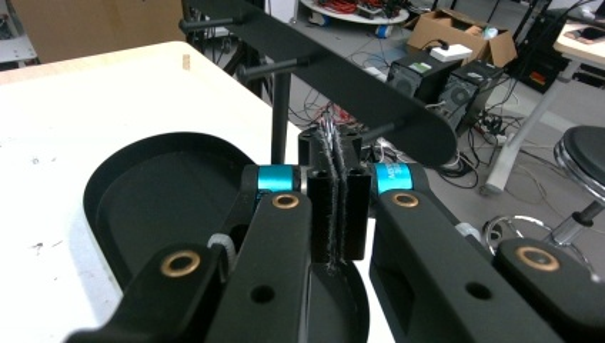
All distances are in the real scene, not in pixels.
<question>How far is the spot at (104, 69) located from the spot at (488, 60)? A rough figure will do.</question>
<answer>2.2 meters.</answer>
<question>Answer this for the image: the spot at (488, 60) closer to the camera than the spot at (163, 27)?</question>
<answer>No.</answer>
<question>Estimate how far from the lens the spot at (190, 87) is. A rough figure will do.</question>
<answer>0.5 meters.</answer>
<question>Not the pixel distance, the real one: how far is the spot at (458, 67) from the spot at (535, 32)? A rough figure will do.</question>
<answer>1.1 meters.</answer>
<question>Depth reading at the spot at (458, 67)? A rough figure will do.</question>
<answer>1.4 meters.</answer>
